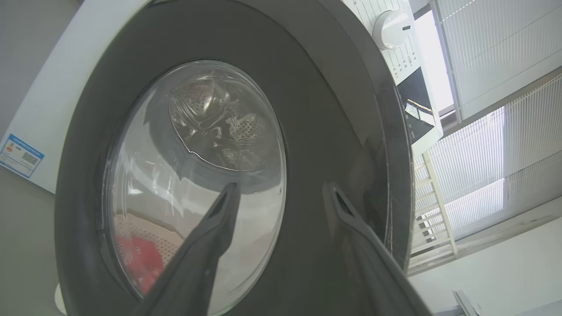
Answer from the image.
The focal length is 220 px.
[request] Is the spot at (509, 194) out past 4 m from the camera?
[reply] Nope
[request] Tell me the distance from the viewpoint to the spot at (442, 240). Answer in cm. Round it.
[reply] 218 cm or so.
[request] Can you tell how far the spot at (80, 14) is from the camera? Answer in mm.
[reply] Somewhere near 292 mm.
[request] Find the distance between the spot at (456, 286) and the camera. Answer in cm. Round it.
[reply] I'd estimate 204 cm.
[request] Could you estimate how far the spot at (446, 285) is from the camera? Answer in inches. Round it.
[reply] It's about 83 in away.
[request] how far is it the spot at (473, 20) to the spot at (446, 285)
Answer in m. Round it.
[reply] Looks like 2.34 m.
